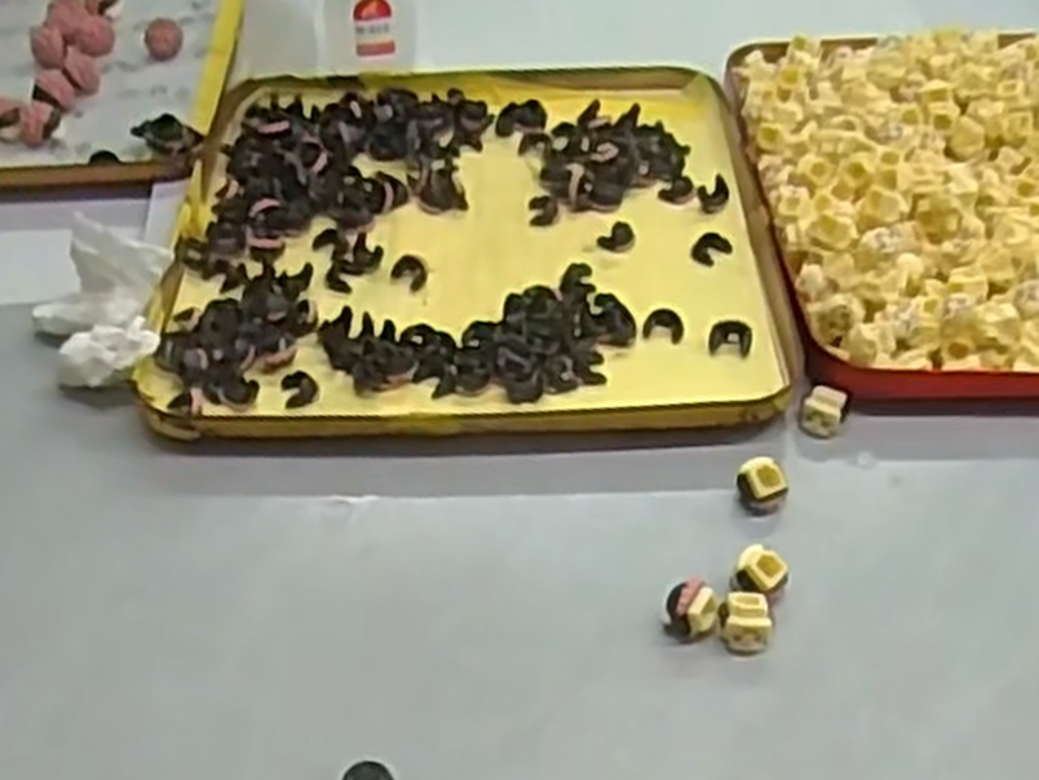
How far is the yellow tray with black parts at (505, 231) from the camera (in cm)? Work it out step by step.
Edges: (131, 374), (802, 357)
Actual size ~ 28.6 cm
Size in the image = sqrt((802 - 131)**2 + (374 - 357)**2) = 671 px
Focal length ~ 1190 px
Distance = focal length * actual size / size in the image = 1190 * 28.6 / 671 = 50.7 cm
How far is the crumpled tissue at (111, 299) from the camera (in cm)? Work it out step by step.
Edges: (131, 238), (71, 387)
Actual size ~ 6.1 cm
Size in the image = sqrt((131 - 71)**2 + (387 - 238)**2) = 161 px
Distance = focal length * actual size / size in the image = 1190 * 6.1 / 161 = 45.1 cm
